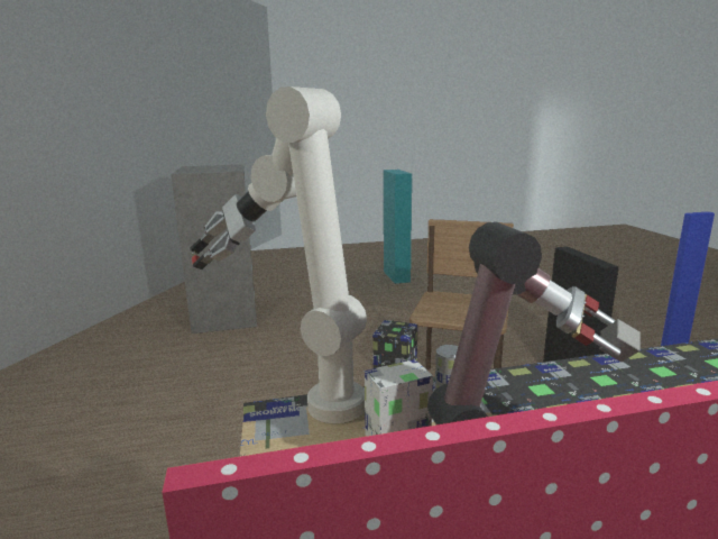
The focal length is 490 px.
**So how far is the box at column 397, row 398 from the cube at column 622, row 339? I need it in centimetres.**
About 37.5 centimeters.

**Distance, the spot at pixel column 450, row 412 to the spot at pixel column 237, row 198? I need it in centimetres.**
About 62.4 centimeters.

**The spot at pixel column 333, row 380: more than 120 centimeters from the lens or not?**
No.

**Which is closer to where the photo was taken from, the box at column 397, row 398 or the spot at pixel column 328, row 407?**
The box at column 397, row 398.

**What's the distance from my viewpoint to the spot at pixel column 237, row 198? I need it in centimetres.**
About 104.9 centimeters.

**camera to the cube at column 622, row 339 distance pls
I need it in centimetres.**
About 78.5 centimeters.

